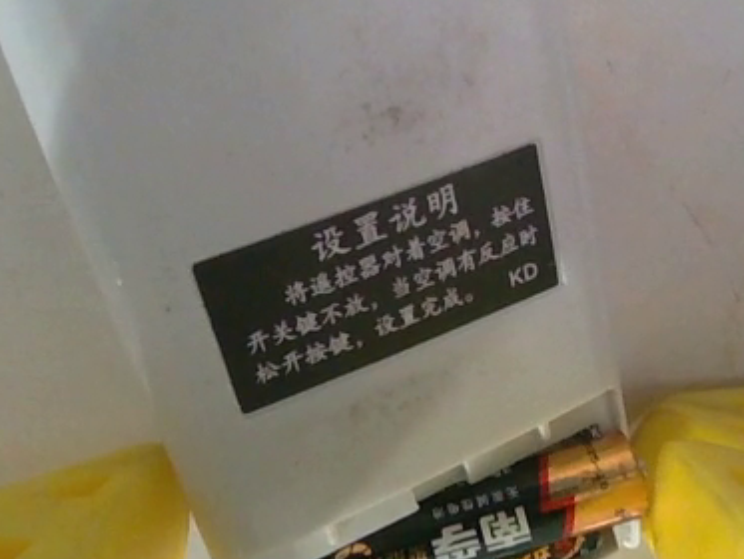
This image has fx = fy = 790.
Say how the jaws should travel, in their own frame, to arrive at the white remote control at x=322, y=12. Left 9 mm, up 56 mm and forward 1 mm
